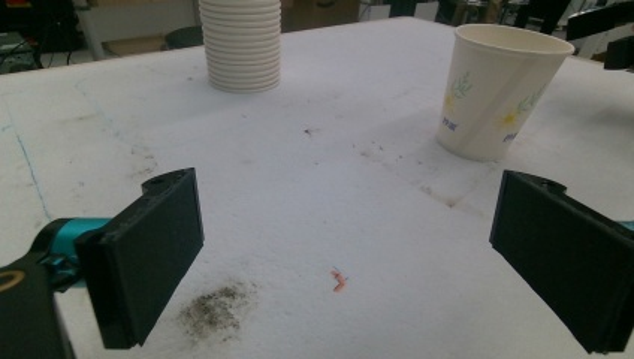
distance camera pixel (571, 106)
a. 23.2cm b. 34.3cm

b

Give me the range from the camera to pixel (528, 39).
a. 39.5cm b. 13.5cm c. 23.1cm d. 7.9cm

c

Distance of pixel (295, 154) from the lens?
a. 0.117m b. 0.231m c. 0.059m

b

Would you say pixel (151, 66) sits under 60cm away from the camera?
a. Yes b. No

a

